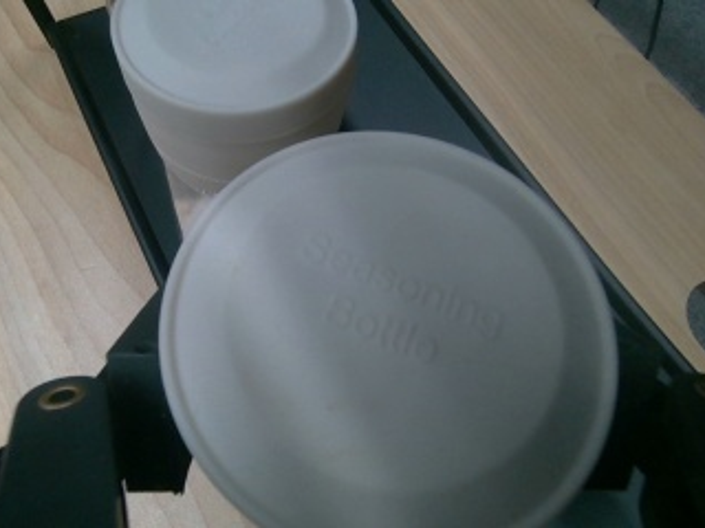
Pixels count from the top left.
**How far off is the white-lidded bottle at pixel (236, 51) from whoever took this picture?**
Estimated at 0.098 m.

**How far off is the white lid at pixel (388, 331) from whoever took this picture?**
Estimated at 0.071 m.

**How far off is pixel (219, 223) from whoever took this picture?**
Estimated at 0.076 m.

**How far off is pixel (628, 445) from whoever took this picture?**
Estimated at 0.077 m.

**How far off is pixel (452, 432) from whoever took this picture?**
Estimated at 0.066 m.

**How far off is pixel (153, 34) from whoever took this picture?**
Estimated at 0.097 m.

